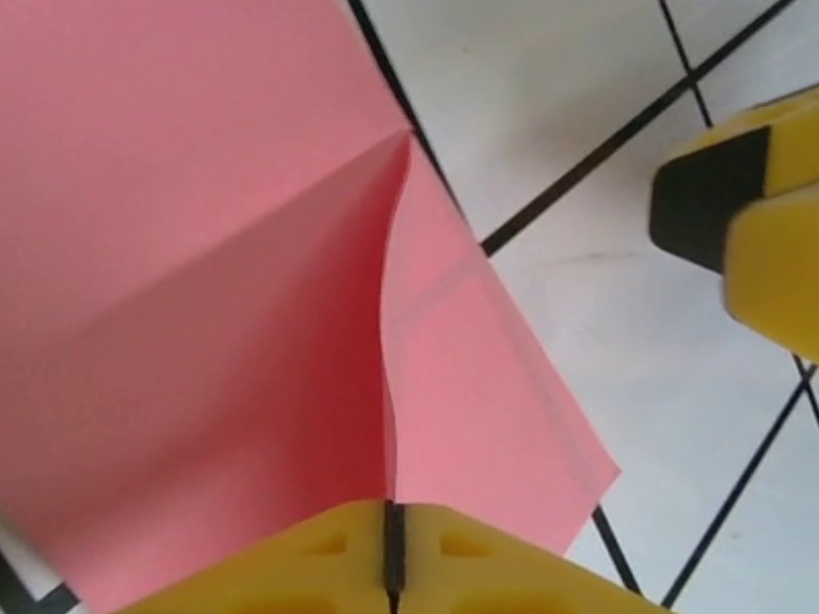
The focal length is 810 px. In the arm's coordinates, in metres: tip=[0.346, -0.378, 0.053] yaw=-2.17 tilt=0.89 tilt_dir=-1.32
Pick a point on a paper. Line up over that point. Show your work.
Paper: pixel (80, 154)
Going straight down, the gripper lands at: (223, 504)
Error right in the picture ≈ -0.026 m
Error up in the picture ≈ 0.052 m
Picture right, in the arm's axes = (cos(yaw), sin(yaw)) = (cos(-2.17), sin(-2.17)) = (-0.564, -0.826)
Picture up, in the arm's axes = (-sin(yaw), cos(yaw)) = (0.826, -0.564)
Move = error right · picture right + error up · picture up = -0.026 · (-0.564, -0.826) + 0.052 · (0.826, -0.564) = (0.058, -0.008) m
New position = tip + move = (0.346, -0.378) + (0.058, -0.008) = (0.404, -0.386) m
Distance to move = √(0.058² + (-0.008)²) = 0.059 m
Already lined up (within 0.02 m)? 0.059 ≥ 0.02, so no
